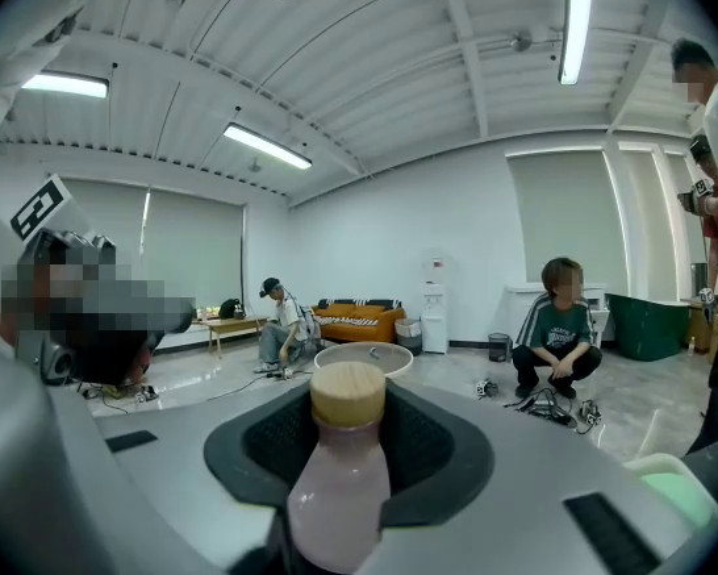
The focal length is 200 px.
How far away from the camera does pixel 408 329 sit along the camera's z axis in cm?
230.0

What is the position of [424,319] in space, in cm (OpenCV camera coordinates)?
(83.1, 40.5, 245.6)

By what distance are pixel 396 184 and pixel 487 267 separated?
6.034 ft

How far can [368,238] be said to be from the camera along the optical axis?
10.621 ft

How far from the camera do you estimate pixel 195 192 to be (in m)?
2.512

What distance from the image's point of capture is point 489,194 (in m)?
2.211

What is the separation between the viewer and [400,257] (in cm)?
295.8

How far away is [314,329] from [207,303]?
2.220 metres

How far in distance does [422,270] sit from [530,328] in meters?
1.571

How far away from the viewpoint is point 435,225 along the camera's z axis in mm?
2637

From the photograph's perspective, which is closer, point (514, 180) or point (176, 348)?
point (514, 180)

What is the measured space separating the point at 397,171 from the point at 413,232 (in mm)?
1056

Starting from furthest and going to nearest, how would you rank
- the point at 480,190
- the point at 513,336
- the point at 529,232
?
the point at 480,190
the point at 529,232
the point at 513,336

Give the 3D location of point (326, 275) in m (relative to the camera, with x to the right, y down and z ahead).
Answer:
(-0.617, -0.226, 3.747)

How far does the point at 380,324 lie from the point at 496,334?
1.398m

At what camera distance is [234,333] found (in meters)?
3.179

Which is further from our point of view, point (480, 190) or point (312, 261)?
point (312, 261)

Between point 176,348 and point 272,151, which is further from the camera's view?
point 176,348

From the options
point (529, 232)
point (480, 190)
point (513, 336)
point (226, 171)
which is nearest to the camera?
point (513, 336)

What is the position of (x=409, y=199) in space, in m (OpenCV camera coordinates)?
(0.781, -1.339, 2.817)

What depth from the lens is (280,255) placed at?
13.165 feet

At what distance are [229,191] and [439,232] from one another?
12.075 feet

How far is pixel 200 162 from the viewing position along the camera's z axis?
227.2cm
